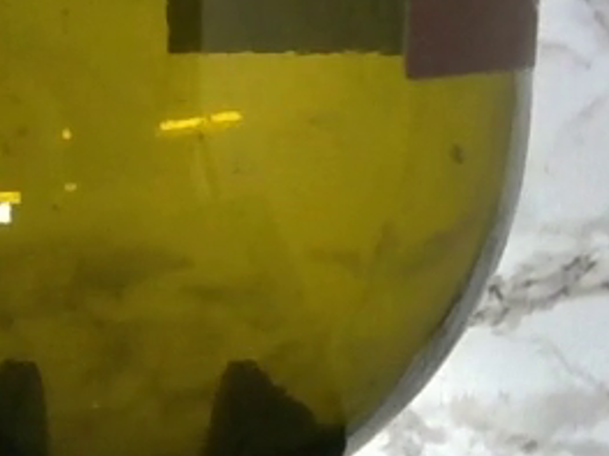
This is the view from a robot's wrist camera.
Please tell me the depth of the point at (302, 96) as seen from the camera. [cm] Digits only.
7.3
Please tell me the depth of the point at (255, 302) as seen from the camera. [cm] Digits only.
7.6
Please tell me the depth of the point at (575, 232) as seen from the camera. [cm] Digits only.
32.2
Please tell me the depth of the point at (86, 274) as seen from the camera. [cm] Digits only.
7.2
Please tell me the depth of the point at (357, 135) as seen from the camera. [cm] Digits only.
7.6
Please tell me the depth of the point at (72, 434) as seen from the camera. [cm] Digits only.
7.7
